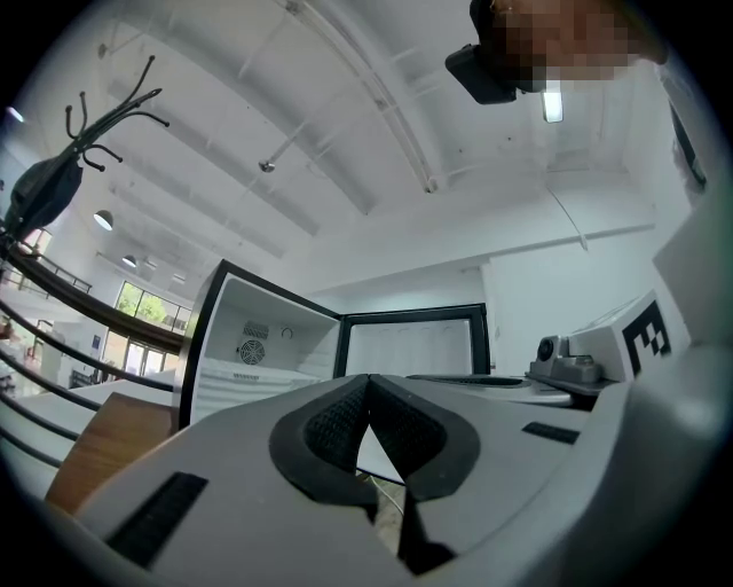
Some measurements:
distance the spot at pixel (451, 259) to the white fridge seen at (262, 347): 224 centimetres.
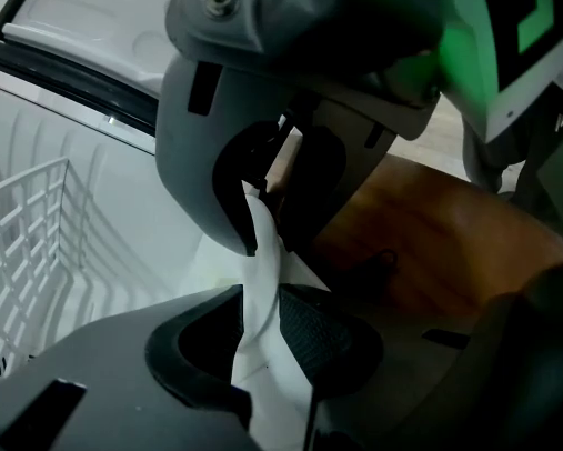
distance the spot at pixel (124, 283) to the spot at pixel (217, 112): 23 centimetres.
